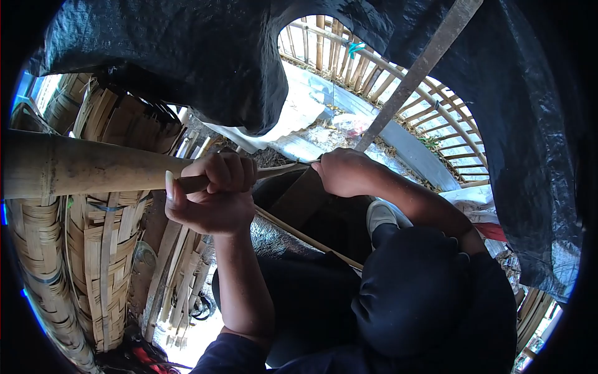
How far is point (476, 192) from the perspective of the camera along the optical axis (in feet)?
2.145

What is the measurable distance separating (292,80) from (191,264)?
3.694ft

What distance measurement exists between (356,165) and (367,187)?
38 mm

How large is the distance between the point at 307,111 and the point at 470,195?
1.046 m

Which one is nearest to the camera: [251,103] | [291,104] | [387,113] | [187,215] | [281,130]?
[187,215]

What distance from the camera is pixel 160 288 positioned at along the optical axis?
455 mm

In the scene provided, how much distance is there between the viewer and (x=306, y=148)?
96.9 centimetres

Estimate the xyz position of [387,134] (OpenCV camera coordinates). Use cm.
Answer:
(52.4, -27.7, 100.0)

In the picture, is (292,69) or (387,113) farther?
(292,69)

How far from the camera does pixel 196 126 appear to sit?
1127mm

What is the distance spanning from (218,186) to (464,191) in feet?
3.813

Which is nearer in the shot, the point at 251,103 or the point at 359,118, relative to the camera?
the point at 251,103

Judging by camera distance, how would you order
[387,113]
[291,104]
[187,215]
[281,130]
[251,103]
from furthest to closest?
1. [291,104]
2. [281,130]
3. [387,113]
4. [251,103]
5. [187,215]

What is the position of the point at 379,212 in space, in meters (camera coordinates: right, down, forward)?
(0.274, 0.102, 0.588)

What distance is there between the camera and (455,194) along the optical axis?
0.810 metres

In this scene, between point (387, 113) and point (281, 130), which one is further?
point (281, 130)

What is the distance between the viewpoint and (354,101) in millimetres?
1003

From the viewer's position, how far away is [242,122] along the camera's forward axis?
2.054ft

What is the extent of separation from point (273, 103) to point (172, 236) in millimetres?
567

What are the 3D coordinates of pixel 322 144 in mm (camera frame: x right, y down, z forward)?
(139, -202, 1028)

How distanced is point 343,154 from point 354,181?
0.194 feet

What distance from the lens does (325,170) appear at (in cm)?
31.4

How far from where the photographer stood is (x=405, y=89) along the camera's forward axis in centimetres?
48.6
